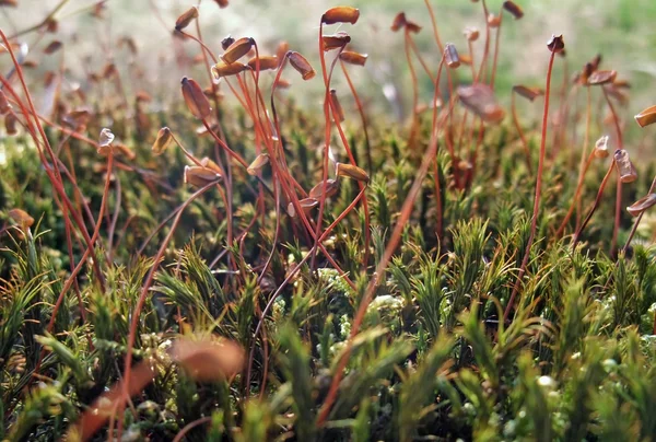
In this picture, how far from the camera is the orange capsule near x=208, y=358? I'd say 6.6 centimeters.
From where this photo was taken, how far away is the reddish stalk near x=378, y=275? 6.8 centimeters.
dist the orange capsule near x=208, y=358 to the reddish stalk near x=378, y=275? Looks like 1.3 centimeters.
Is point x=13, y=316 less than 4 centimeters away from where the picture was taken? Nope
Find the depth of point x=191, y=92. 8.0 centimeters or so.
So how far away from us is point x=2, y=350 in this picture? It's 7.3 centimeters away.
At what distance from the camera does point x=646, y=323 appear? 7.8 centimeters from the camera.
How far apart, point to point, are point x=13, y=316 and point x=191, y=92? I get 2.2 centimeters.
